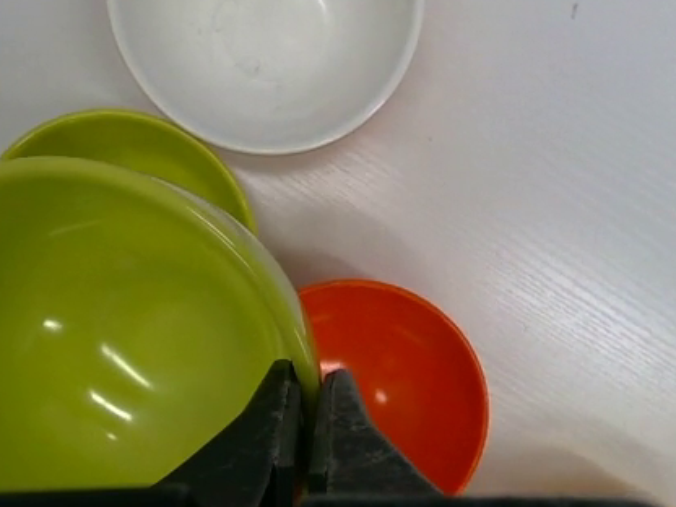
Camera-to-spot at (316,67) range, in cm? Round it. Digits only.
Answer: 28
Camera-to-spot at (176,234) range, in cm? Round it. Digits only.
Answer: 15
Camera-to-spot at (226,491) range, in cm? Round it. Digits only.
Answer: 7
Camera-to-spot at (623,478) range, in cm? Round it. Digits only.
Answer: 31
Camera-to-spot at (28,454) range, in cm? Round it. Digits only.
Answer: 16
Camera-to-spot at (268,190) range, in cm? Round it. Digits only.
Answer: 30
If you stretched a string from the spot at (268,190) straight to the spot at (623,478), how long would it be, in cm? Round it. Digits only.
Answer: 23
